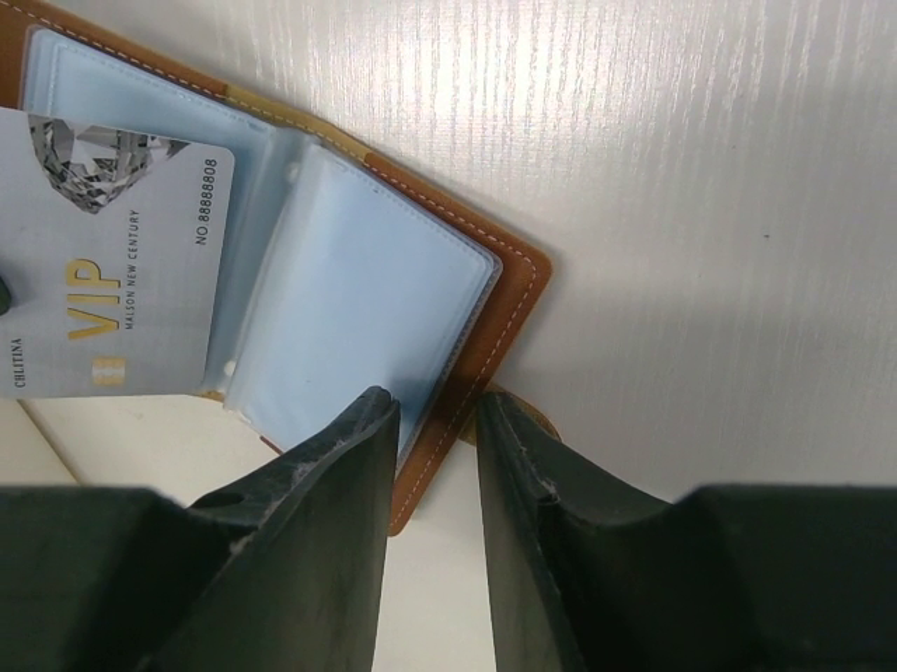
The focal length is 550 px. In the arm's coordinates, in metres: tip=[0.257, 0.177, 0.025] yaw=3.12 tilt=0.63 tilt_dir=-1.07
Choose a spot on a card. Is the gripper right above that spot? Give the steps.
Card: pixel (114, 216)
Spot straight below the gripper: (441, 393)
Error right in the picture ≈ -0.083 m
Error up in the picture ≈ 0.047 m
Picture right, in the arm's axes = (cos(yaw), sin(yaw)) = (cos(3.12), sin(3.12)) = (-1.000, 0.022)
Picture up, in the arm's axes = (-sin(yaw), cos(yaw)) = (-0.022, -1.000)
Move = error right · picture right + error up · picture up = -0.083 · (-1.000, 0.022) + 0.047 · (-0.022, -1.000) = (0.082, -0.049) m
Target = tip + move = (0.257, 0.177) + (0.082, -0.049) = (0.339, 0.128) m
Distance to move = √(0.082² + (-0.049)²) = 0.096 m
Lined up (within 0.02 m)? 0.096 ≥ 0.02, so no
